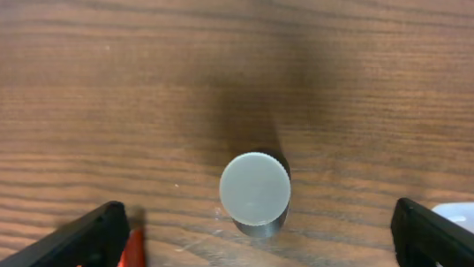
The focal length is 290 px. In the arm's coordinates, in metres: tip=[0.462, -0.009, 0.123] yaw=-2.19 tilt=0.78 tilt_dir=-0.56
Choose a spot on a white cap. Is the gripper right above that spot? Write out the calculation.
White cap: at (255, 179)
Spot straight below the gripper: (253, 214)
Error right in the picture: about 0.001 m
Error up in the picture: about 0.014 m
Picture right, in the arm's axes = (cos(yaw), sin(yaw)) = (cos(-2.19), sin(-2.19)) = (-0.580, -0.814)
Picture up, in the arm's axes = (-sin(yaw), cos(yaw)) = (0.814, -0.580)
Move = error right * picture right + error up * picture up = 0.001 * (-0.580, -0.814) + 0.014 * (0.814, -0.580) = (0.011, -0.009) m
Goal = tip + move = (0.462, -0.009) + (0.011, -0.009) = (0.473, -0.018) m
Length of the move = sqrt(0.011^2 + (-0.009)^2) = 0.014 m
Lined up (within 0.02 m)? 0.014 < 0.02, so yes
